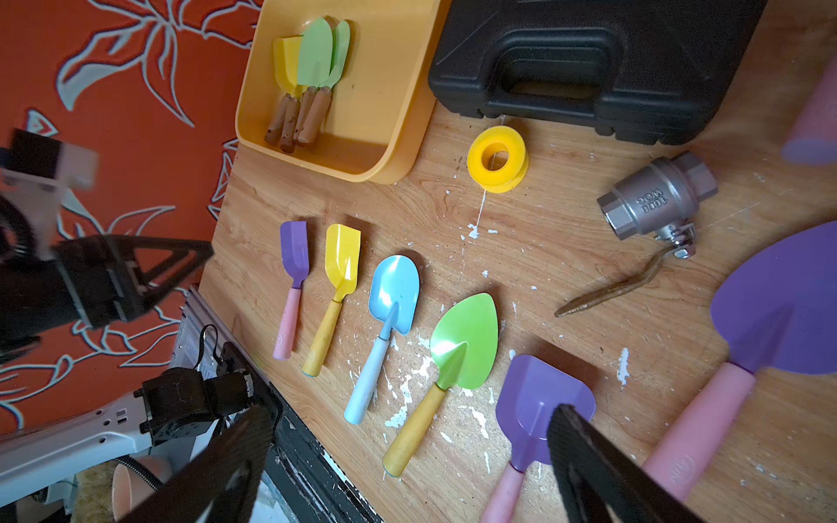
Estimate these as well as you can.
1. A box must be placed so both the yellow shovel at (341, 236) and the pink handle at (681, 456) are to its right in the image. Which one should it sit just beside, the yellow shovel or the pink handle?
The yellow shovel.
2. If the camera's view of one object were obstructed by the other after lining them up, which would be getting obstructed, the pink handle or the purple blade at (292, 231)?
The purple blade.
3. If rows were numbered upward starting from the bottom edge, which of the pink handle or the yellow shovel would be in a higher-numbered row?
The yellow shovel.
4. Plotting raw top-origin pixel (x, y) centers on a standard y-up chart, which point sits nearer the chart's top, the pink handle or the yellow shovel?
The pink handle.
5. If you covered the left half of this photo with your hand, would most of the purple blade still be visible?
No.
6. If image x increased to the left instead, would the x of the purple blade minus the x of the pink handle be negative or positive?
Positive.
